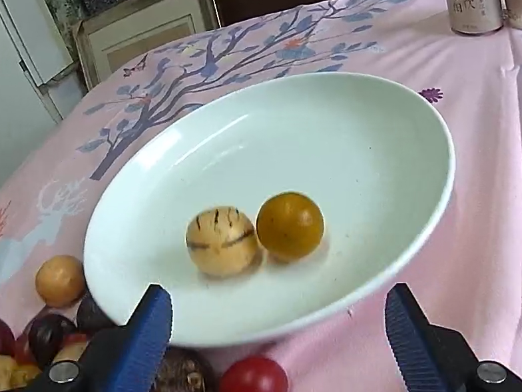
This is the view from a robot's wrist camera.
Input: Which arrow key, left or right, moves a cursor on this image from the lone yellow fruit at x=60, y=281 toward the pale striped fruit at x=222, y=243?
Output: Right.
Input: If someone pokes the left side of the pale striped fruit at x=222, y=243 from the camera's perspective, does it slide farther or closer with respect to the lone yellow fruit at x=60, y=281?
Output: Farther.
